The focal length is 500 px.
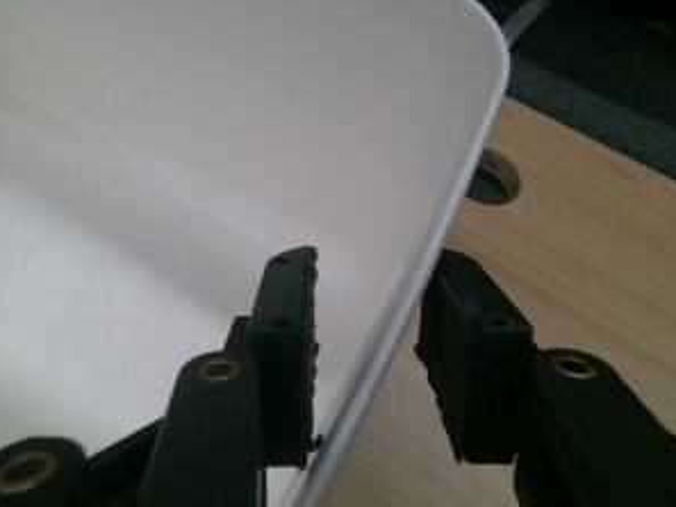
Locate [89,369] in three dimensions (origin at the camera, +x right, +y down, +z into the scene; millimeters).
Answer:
(-102, 48, 201)

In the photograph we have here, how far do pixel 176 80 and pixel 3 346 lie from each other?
0.436ft

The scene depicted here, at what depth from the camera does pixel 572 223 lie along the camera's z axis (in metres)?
0.30

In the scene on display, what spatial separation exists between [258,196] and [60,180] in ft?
0.34

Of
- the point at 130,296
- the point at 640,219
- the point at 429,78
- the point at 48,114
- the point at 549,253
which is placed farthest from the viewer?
the point at 640,219

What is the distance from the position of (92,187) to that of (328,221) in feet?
0.40

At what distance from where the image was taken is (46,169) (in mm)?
246

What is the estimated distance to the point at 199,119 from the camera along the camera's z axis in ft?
0.71

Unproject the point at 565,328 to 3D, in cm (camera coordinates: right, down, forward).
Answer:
(11.8, 3.9, 25.8)

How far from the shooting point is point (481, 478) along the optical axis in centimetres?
21.0

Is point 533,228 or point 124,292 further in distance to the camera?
point 533,228

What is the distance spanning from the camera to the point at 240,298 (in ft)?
0.75

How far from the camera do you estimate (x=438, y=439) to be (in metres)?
0.22

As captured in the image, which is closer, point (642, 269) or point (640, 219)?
point (642, 269)

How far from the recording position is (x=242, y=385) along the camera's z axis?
64 millimetres

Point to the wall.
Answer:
[415, 242]

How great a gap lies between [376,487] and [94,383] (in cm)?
12.2

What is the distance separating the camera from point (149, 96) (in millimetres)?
219
